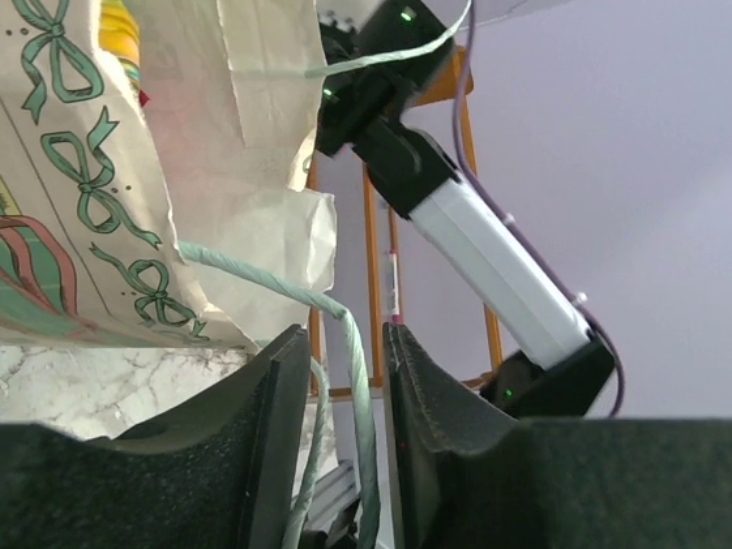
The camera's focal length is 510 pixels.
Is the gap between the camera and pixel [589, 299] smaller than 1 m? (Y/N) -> Y
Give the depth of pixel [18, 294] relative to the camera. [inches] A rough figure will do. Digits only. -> 5
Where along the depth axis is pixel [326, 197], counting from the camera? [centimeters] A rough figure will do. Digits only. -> 29
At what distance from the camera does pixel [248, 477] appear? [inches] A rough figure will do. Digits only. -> 3
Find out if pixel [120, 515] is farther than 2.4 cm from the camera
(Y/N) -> Y
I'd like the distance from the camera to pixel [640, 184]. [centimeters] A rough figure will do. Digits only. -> 81
